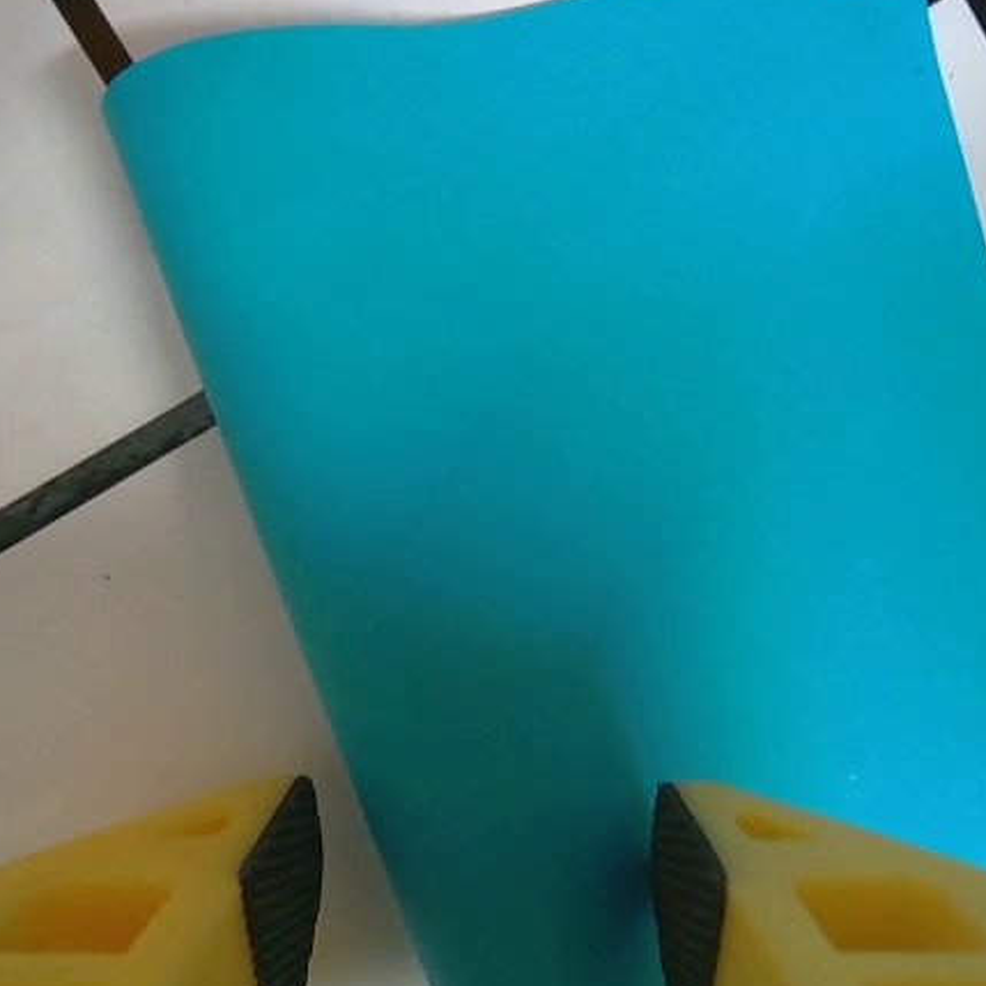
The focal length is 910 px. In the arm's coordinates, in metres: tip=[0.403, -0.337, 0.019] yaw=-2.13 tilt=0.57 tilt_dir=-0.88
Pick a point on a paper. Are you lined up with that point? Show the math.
Paper: at (587, 302)
Where the gripper would land: (487, 821)
Error right in the picture ≈ 0.013 m
Error up in the picture ≈ 0.055 m
Picture right, in the arm's axes = (cos(yaw), sin(yaw)) = (cos(-2.13), sin(-2.13)) = (-0.531, -0.848)
Picture up, in the arm's axes = (-sin(yaw), cos(yaw)) = (0.848, -0.531)
Move = error right × picture right + error up × picture up = 0.013 × (-0.531, -0.848) + 0.055 × (0.848, -0.531) = (0.040, -0.040) m
New position = tip + move = (0.403, -0.337) + (0.040, -0.040) = (0.443, -0.377) m
Distance to move = √(0.040² + (-0.040)²) = 0.057 m
Lined up (within 0.02 m)? 0.057 ≥ 0.02, so no
